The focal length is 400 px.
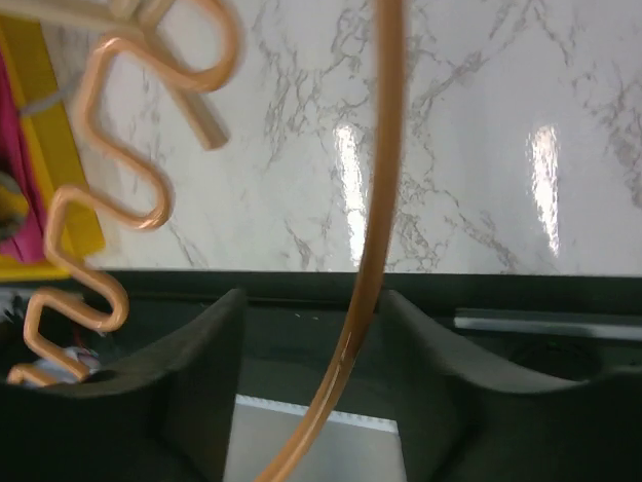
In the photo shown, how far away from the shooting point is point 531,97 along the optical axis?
0.278 meters

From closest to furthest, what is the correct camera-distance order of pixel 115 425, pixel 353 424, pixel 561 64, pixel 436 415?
pixel 115 425, pixel 436 415, pixel 561 64, pixel 353 424

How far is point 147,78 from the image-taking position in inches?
15.99

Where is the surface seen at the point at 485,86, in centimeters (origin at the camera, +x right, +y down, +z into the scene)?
(11.8, -11.1, 28.8)

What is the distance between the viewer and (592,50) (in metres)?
0.258

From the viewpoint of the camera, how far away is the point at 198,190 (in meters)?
0.418

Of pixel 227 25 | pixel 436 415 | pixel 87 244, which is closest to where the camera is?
pixel 436 415

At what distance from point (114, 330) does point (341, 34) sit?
1.523 feet

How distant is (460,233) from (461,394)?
272mm

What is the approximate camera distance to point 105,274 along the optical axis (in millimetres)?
515

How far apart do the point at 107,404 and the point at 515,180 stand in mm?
307

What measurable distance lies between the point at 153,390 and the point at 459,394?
52 mm

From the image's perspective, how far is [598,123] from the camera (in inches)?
10.53

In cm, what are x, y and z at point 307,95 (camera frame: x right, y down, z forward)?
(-1.1, -12.5, 34.3)

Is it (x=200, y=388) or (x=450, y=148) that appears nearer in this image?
(x=200, y=388)

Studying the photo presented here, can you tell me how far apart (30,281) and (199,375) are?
2.091 feet

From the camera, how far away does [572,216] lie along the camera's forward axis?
288 mm

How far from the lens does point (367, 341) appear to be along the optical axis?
38.4 centimetres

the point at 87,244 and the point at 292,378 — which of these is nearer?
the point at 292,378

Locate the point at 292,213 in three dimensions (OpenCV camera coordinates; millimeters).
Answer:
(-27, -26, 381)

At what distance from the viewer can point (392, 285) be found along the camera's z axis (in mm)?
361

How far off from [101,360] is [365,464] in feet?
1.290

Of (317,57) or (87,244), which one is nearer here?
(317,57)
